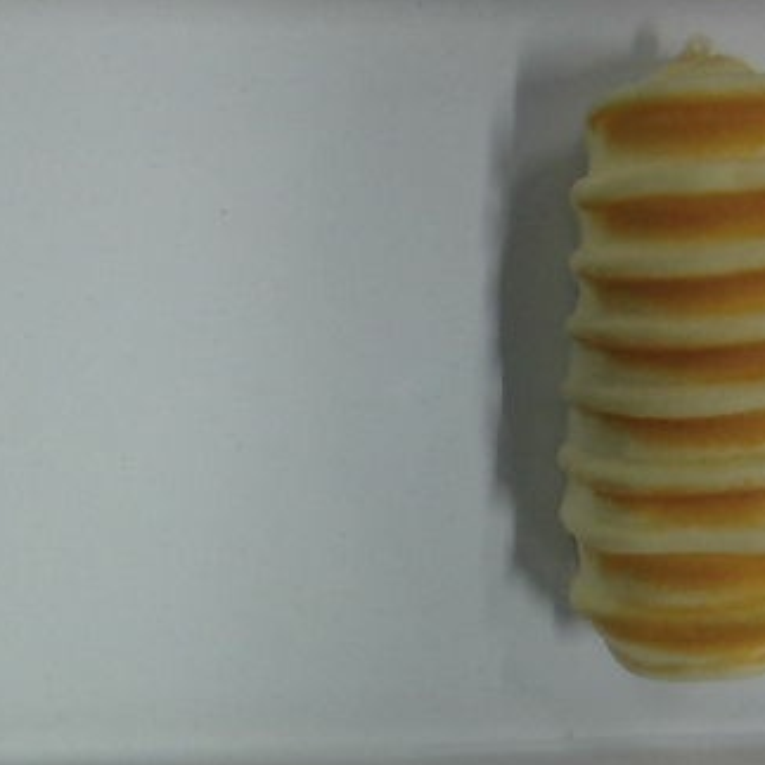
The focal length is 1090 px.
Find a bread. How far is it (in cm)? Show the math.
Pixel: (704, 446)
Edges: (695, 675), (723, 58)
Span in pixels = sqrt((723 - 695)**2 + (675 - 58)**2) = 618 px
Real span ~ 14.7 cm
Depth = focal length * real span / span in pixels = 1090 * 14.7 / 618 = 25.9 cm
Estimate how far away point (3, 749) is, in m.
0.31
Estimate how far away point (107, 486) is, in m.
0.29
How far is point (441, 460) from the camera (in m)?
0.29
